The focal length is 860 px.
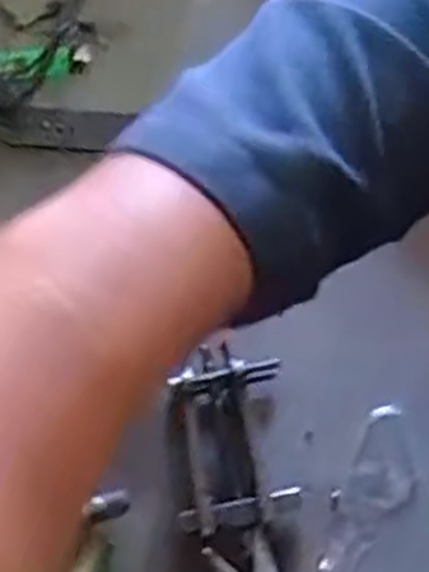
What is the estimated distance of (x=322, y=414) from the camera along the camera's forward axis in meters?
0.62

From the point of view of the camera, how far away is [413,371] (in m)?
0.65

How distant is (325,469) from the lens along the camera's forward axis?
609 millimetres

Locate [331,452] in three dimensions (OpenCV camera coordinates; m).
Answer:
(0.083, 0.118, 0.615)

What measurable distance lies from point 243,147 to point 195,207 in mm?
26

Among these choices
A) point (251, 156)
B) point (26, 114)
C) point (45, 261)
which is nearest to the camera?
point (45, 261)

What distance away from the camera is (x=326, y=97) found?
262 millimetres

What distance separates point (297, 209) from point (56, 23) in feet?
1.86

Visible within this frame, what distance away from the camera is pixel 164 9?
76.0cm

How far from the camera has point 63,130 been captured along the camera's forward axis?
2.337 ft

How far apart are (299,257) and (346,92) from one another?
0.06 meters

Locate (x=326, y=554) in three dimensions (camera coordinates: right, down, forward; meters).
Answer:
(0.075, 0.179, 0.580)

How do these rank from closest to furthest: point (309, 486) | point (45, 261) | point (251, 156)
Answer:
point (45, 261) → point (251, 156) → point (309, 486)

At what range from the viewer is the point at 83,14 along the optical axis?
2.419ft

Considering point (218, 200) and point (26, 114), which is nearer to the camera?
point (218, 200)

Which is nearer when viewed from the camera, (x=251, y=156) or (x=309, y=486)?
(x=251, y=156)

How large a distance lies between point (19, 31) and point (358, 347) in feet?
1.29

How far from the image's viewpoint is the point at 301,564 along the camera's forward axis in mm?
575

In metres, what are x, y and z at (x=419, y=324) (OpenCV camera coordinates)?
(0.156, 0.029, 0.663)

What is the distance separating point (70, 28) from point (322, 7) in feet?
1.67

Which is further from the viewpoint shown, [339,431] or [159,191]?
[339,431]

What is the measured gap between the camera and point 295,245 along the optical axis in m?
0.24

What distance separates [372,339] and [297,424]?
9.2 centimetres
